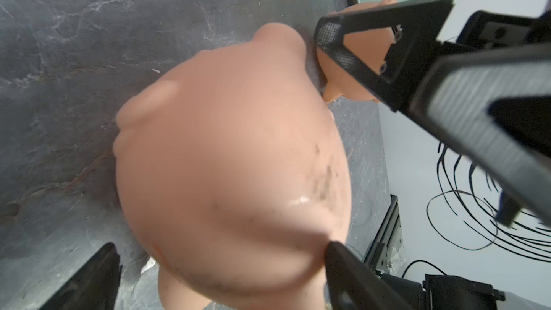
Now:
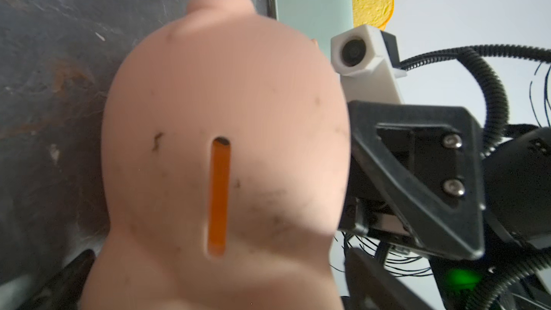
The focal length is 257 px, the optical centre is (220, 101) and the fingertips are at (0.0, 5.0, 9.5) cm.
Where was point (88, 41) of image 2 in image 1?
[148, 77]
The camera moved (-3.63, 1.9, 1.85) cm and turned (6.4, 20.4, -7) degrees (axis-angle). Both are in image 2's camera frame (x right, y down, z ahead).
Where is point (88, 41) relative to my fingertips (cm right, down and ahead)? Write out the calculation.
Same point in image 1: (148, 77)
Lens distortion: small
Without the rotation = (148, 77) rotated by (-6.4, -20.4, 7) degrees = (37, 88)
Shift in x = 37 - 88 = -51 px
Pixels from centre = 37 - 220 = -183 px
Depth = (focal length * move right - pixels from centre * move ahead) / shift = (257 * (-3.63) - (-183) * 1.85) / (-51) = (-932.91 - (-338.55)) / (-51) = -594.36 / (-51) = 11.7 cm
Right of the camera: about -6.1 cm
Down from the camera: about -2.5 cm
From the fingertips = (right, down, depth) - fingertips = (-6.1, -2.5, 11.7) - (0.0, 5.0, 9.5) = (-6.1, -7.5, 2.2) cm
Would closing now pinch that exact spot? no
